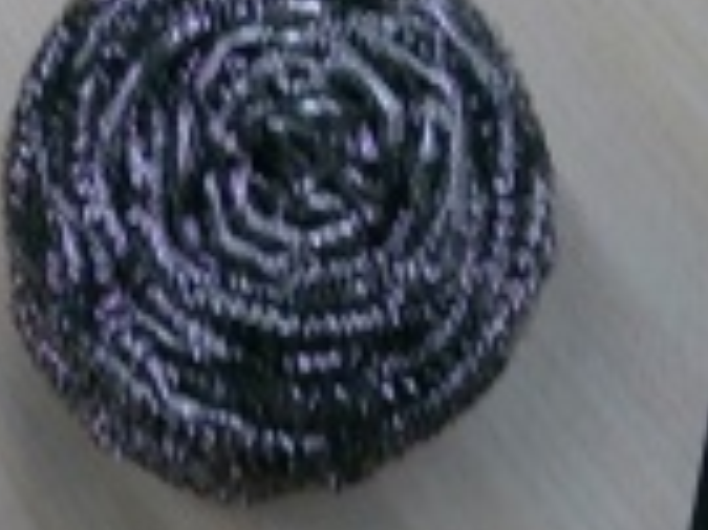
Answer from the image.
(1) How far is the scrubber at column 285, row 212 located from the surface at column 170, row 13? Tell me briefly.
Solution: I'd say 25mm.
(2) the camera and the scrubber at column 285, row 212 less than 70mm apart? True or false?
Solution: False
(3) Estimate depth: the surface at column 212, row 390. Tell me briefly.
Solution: The depth is 112mm.
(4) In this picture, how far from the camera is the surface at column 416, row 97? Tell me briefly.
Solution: It's roughly 120mm from the lens.
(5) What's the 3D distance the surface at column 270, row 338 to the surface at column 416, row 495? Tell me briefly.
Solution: ~44mm
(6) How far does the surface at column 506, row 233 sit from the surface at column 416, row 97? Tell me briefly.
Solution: Somewhere around 17mm.
